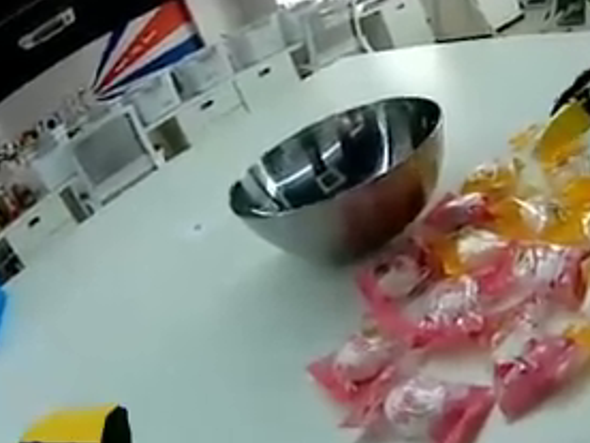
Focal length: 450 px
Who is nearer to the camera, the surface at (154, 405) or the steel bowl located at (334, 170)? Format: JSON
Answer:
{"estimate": "surface at (154, 405)"}
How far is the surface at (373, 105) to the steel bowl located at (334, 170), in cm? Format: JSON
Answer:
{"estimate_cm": 7.9}
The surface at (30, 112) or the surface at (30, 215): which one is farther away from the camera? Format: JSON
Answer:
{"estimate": "surface at (30, 112)"}
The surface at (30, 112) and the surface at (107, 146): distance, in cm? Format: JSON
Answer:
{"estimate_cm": 604.3}
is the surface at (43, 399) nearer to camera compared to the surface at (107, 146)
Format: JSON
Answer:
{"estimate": true}
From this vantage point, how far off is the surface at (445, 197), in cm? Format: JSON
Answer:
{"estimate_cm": 37.3}
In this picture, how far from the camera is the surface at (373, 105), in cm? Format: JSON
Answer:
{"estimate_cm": 44.5}
